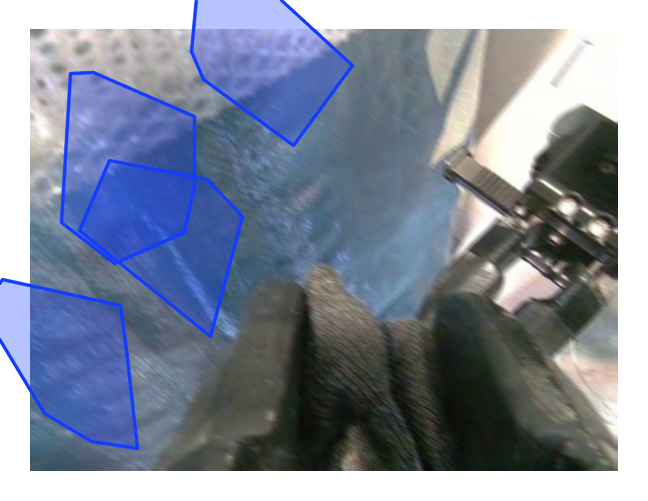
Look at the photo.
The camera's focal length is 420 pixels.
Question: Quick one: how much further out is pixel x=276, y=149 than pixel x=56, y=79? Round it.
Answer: 4in

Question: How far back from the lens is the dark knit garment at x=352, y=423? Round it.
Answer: 3in

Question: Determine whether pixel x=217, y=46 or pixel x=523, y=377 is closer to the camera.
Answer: pixel x=523, y=377

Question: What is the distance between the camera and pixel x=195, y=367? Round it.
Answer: 10in

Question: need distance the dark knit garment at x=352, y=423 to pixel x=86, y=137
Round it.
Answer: 4in

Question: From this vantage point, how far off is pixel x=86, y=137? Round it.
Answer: 5in

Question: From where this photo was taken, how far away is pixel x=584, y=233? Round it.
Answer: 5in

